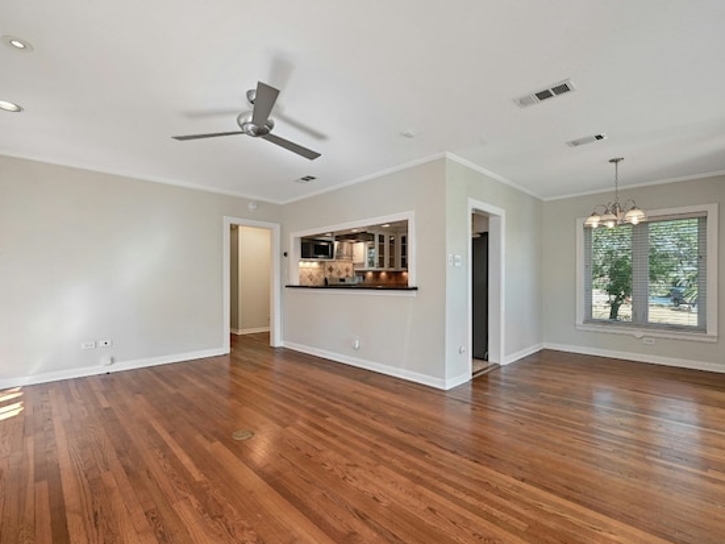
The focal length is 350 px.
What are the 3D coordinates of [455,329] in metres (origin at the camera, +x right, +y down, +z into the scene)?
(1.09, 0.69, 4.21)

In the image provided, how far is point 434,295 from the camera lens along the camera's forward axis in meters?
4.16

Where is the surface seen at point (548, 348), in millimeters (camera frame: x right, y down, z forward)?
(3257, 1358, 6398)

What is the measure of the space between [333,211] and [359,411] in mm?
3179

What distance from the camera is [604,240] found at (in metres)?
6.00

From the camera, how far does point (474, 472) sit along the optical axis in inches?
91.2

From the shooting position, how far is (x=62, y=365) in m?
4.08

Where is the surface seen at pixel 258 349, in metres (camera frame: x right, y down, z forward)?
(-1.84, 1.37, 6.01)

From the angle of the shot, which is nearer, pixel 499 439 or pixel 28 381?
pixel 499 439

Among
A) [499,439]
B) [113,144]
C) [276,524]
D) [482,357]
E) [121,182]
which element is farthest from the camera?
[482,357]

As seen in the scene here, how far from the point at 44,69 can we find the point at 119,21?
0.92 meters

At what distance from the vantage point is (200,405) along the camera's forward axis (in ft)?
11.0

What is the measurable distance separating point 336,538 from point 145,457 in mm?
1548

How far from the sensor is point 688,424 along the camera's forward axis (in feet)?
10.5

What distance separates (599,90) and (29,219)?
19.4 feet

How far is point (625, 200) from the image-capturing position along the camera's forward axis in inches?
226

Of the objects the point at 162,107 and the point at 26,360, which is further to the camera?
the point at 26,360

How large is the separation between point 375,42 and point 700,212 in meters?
5.48

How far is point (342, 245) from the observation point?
841cm

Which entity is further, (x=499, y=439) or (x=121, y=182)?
(x=121, y=182)

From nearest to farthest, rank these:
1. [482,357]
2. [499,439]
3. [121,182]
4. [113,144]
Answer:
[499,439] → [113,144] → [121,182] → [482,357]

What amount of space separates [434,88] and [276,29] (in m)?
1.26

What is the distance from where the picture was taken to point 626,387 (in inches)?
165
